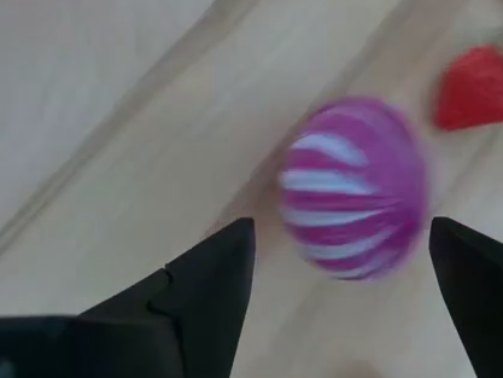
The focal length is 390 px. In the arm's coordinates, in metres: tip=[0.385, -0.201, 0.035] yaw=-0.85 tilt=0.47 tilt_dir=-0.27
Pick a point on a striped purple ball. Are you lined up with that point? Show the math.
Striped purple ball: pixel (351, 186)
Where the gripper would land: (346, 238)
Error right in the image ≈ -0.001 m
Error up in the image ≈ 0.016 m
Image right, in the arm's axes = (cos(yaw), sin(yaw)) = (cos(-0.85), sin(-0.85)) = (0.660, -0.751)
Image up, in the arm's axes = (-sin(yaw), cos(yaw)) = (0.751, 0.660)
Move = error right × image right + error up × image up = -0.001 × (0.660, -0.751) + 0.016 × (0.751, 0.660) = (0.011, 0.011) m
New position = tip + move = (0.385, -0.201) + (0.011, 0.011) = (0.396, -0.190) m
Length of the move = √(0.011² + 0.011²) = 0.016 m
Lined up (within 0.02 m)? 0.016 < 0.02, so yes
